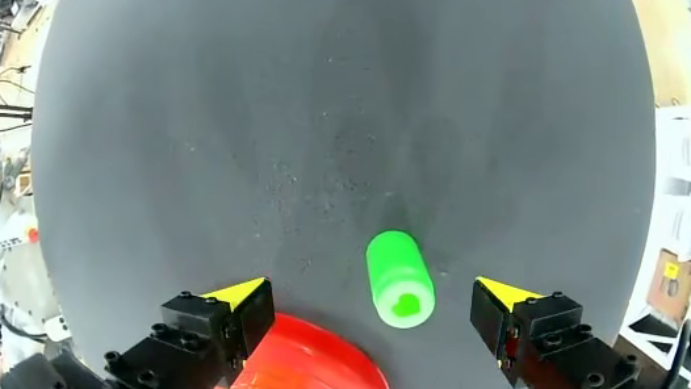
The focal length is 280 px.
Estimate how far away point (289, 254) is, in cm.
14.4
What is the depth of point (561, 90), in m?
0.14
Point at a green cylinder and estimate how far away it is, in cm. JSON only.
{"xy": [400, 279], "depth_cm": 9.8}
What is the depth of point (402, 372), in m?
0.16
